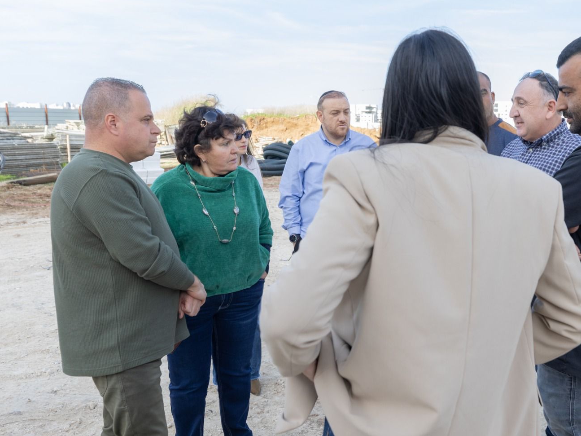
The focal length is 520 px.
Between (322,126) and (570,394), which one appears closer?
(570,394)

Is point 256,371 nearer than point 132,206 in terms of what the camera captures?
No

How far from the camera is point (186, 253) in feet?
10.2

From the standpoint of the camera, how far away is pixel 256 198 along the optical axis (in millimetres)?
3494

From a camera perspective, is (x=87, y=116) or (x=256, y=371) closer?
(x=87, y=116)

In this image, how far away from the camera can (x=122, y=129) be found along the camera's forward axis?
2.62m

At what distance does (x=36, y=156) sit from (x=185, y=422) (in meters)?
17.5

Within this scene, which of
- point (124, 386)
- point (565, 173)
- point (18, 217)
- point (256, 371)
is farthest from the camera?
point (18, 217)

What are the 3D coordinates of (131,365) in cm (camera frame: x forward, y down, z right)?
(249, 70, -76)

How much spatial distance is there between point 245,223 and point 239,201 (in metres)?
0.15

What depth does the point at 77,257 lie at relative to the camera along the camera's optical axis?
2451 millimetres

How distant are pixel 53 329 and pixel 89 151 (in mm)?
3811

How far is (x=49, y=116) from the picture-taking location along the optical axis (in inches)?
1585

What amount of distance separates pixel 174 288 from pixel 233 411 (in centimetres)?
119

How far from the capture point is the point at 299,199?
5058mm

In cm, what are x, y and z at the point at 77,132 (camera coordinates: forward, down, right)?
(2124, -343, -856)

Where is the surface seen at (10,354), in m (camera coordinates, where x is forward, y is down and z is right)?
(5.12, 1.32, -2.71)

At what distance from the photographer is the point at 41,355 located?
5.10 metres

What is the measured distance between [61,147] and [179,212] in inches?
718

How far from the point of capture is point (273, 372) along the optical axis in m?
4.72

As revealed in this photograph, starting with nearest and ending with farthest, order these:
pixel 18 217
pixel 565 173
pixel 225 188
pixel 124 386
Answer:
pixel 565 173 < pixel 124 386 < pixel 225 188 < pixel 18 217

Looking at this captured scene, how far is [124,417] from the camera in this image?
8.30 ft

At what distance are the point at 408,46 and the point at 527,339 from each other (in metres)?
0.97
